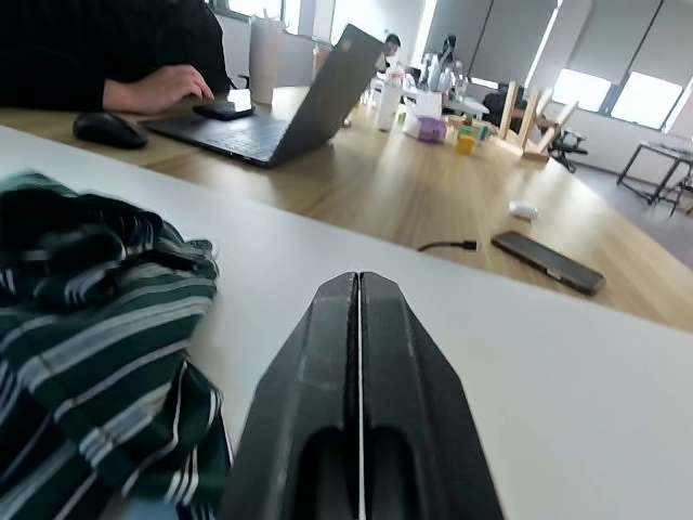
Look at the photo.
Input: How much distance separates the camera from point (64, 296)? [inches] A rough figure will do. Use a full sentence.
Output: Relative to the camera, point (64, 296) sits at a depth of 7 in.
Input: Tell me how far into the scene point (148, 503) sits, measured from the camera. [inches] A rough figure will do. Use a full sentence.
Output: In this image, the depth of point (148, 503) is roughly 6 in.
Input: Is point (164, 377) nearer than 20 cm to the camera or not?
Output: yes
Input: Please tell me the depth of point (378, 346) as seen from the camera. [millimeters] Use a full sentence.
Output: Point (378, 346) sits 64 mm from the camera.
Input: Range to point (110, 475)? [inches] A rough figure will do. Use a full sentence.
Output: The distance between the lens and point (110, 475) is 5 in.
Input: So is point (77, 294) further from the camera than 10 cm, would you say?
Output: yes
